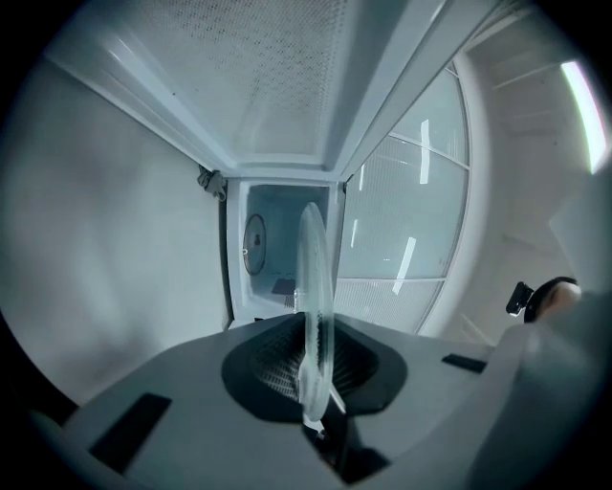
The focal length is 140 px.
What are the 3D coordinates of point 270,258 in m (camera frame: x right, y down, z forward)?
(-0.135, 0.057, 0.508)

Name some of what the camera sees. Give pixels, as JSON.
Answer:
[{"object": "plate", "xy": [315, 288]}]

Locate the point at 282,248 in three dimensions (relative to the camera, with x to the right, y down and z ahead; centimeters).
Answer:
(-8.8, 1.8, 50.1)

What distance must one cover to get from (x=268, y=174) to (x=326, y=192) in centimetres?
11.3

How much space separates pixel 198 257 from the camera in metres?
0.231

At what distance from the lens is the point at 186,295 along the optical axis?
19.6 centimetres

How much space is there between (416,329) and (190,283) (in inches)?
81.27

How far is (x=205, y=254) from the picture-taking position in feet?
0.825

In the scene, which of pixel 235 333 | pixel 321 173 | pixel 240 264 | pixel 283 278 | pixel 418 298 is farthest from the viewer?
pixel 418 298

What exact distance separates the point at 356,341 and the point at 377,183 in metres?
1.023

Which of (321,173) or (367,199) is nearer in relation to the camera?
(321,173)

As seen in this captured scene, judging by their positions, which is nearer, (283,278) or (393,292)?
(283,278)

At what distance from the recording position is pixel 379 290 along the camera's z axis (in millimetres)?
1123

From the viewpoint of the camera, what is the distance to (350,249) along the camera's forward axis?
1.014 m

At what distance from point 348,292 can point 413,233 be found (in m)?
0.697

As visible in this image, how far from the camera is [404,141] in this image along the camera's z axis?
0.772 m

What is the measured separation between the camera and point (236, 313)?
309 millimetres

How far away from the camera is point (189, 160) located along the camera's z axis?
0.564ft
